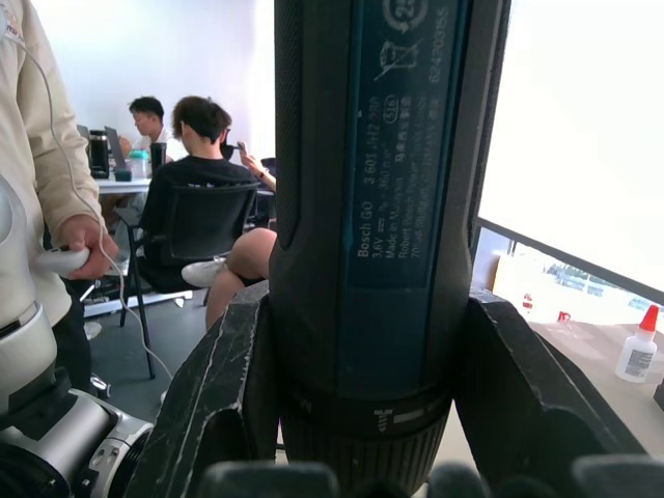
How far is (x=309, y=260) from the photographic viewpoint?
65 millimetres

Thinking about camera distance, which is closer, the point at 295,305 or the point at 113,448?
the point at 295,305

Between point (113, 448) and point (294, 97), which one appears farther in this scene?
point (113, 448)

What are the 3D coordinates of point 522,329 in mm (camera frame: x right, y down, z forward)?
(32, 14, 69)

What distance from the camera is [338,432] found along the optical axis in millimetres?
76

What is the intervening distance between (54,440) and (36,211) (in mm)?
561

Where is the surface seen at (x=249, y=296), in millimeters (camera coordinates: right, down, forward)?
(-17, 10, 81)

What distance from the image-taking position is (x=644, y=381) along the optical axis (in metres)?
0.60

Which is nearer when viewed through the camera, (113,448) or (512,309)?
(512,309)

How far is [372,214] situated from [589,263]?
1.16 meters

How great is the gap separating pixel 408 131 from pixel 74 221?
795 mm

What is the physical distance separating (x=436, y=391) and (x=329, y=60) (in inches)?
2.35

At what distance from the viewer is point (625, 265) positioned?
3.097ft

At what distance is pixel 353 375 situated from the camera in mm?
70

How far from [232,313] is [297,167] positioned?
0.03 meters

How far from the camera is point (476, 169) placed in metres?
0.06

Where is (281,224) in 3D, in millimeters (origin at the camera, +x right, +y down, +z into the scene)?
(-9, -4, 69)

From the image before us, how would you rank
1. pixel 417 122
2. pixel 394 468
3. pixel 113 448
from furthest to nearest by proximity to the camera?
pixel 113 448
pixel 394 468
pixel 417 122

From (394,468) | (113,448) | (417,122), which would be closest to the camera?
(417,122)

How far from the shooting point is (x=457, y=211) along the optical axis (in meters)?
0.06

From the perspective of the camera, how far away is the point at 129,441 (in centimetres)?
26.1

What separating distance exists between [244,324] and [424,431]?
41mm

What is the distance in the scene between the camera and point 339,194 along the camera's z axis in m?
0.06
